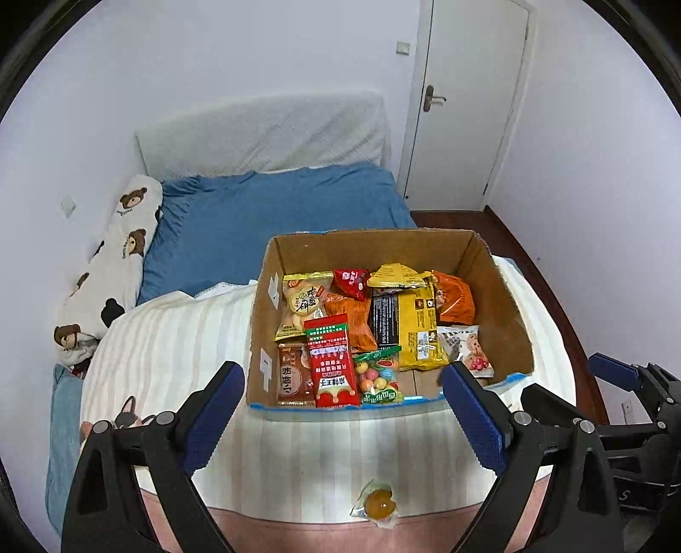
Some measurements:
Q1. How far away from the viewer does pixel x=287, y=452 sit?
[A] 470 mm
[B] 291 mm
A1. [B]

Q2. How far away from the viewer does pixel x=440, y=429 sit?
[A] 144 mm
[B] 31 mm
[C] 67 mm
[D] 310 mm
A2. [D]

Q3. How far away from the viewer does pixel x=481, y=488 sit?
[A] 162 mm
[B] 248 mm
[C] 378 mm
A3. [B]

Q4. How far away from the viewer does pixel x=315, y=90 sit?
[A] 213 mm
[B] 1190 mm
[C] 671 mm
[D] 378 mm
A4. [B]

